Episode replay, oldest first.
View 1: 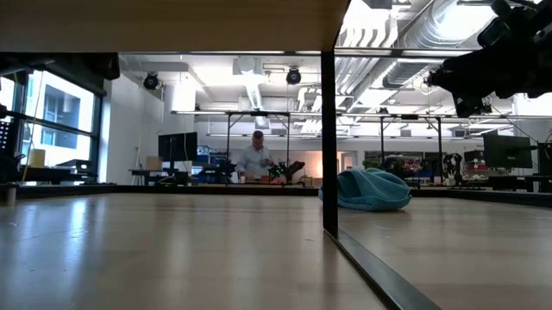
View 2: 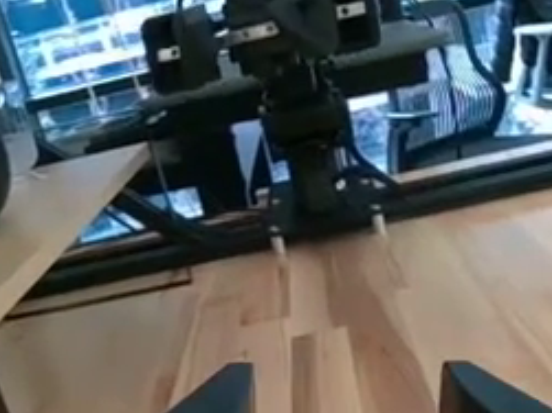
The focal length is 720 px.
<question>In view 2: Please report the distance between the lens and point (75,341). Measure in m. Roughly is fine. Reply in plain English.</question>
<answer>The z-distance from the camera to point (75,341) is 0.65 metres.</answer>
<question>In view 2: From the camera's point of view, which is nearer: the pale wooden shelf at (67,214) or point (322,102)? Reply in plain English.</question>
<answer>Of the pale wooden shelf at (67,214) and point (322,102), the camera is closer to the pale wooden shelf at (67,214).</answer>
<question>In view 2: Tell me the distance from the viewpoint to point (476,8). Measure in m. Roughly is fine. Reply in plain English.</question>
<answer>The z-distance from the camera to point (476,8) is 3.65 metres.</answer>
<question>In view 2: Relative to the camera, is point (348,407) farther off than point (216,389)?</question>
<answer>Yes.</answer>
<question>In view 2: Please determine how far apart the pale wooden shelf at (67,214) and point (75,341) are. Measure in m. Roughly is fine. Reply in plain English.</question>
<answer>Between the pale wooden shelf at (67,214) and point (75,341), the distance is 0.22 metres.</answer>
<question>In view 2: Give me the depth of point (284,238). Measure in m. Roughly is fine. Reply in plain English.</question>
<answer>Point (284,238) has a depth from the camera of 0.76 metres.</answer>
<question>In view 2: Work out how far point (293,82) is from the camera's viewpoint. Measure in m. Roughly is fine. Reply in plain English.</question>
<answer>From where the picture was taken, point (293,82) is about 0.71 metres away.</answer>
